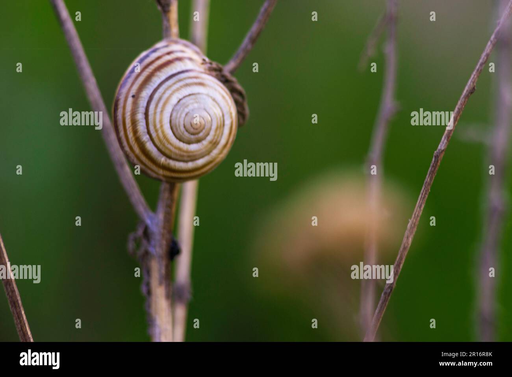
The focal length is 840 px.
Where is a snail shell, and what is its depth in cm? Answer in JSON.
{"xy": [177, 112], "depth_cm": 10.0}
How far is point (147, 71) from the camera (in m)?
0.10
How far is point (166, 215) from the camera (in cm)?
10.3
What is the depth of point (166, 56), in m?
0.10
